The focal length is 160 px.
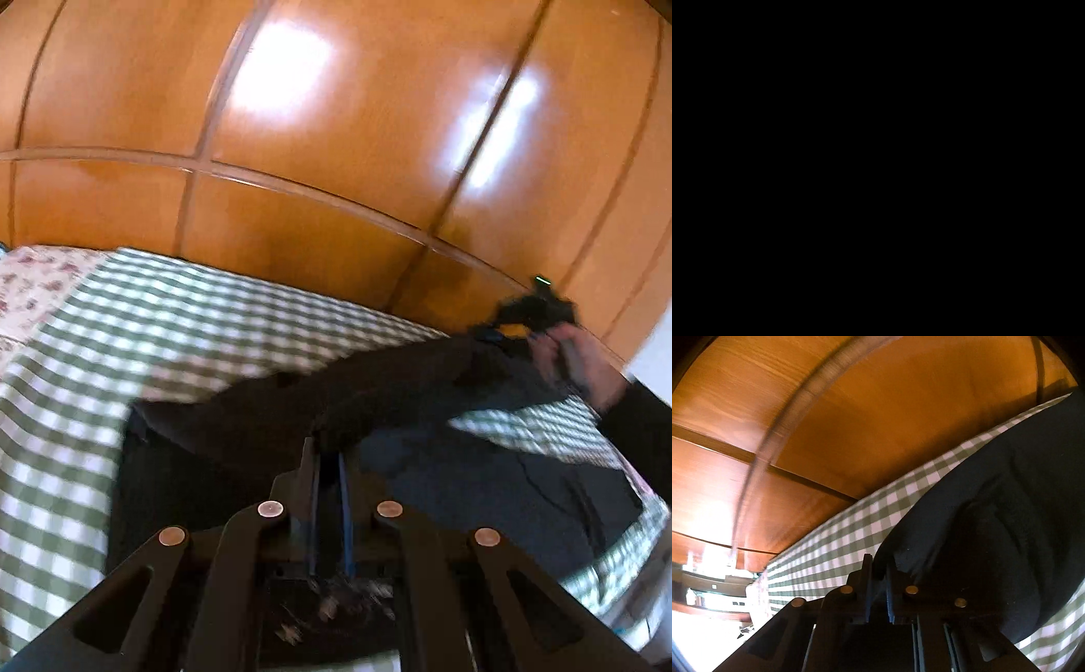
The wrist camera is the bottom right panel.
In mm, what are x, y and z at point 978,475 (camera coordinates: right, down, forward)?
(96, -39, 128)

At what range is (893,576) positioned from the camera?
0.094 meters

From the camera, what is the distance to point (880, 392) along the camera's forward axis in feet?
0.424

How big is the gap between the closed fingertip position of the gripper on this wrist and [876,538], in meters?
0.065

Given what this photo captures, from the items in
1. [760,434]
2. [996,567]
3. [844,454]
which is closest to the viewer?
[996,567]

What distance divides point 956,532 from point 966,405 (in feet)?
0.532

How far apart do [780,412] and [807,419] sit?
0.034m

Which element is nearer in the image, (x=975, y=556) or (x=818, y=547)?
(x=975, y=556)

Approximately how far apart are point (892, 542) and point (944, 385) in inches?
7.16

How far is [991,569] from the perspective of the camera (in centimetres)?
10.9

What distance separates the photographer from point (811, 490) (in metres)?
0.246

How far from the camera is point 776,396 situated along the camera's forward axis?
4.03 inches

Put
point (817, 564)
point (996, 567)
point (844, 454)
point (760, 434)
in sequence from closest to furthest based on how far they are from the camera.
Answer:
point (996, 567) → point (760, 434) → point (844, 454) → point (817, 564)

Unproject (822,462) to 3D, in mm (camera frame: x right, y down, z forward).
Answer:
(-77, -74, 203)

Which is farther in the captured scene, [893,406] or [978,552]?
[893,406]

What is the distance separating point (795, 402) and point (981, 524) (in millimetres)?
220

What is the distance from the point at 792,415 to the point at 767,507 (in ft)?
0.651

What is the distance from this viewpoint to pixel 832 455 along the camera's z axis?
0.644 feet

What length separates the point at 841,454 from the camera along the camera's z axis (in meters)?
0.197

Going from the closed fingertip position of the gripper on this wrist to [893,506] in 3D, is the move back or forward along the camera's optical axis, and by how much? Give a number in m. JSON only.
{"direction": "forward", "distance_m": 0.060}

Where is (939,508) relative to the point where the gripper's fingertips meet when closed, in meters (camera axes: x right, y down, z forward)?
(0.056, -0.043, 0.011)

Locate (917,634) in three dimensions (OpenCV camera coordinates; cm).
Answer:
(1.6, 4.8, 5.1)

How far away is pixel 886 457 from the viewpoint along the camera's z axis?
216mm

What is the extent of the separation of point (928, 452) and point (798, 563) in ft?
1.087

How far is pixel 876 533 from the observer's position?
195 mm

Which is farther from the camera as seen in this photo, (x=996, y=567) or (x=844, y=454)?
(x=844, y=454)

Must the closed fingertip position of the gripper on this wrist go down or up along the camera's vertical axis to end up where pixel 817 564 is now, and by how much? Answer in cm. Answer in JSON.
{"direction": "down", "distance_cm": 4.8}
